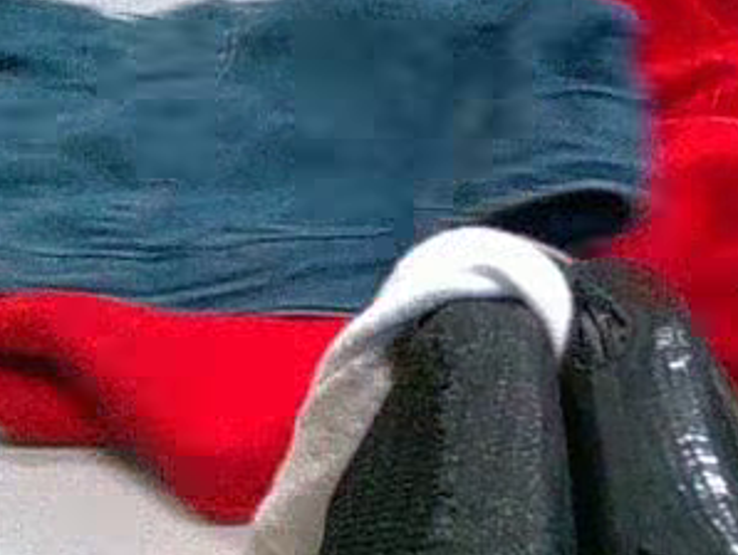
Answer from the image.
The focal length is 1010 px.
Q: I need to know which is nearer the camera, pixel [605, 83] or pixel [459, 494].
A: Pixel [459, 494].
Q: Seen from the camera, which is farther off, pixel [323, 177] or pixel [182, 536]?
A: Pixel [323, 177].
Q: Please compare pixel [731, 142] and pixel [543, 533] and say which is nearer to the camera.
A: Pixel [543, 533].
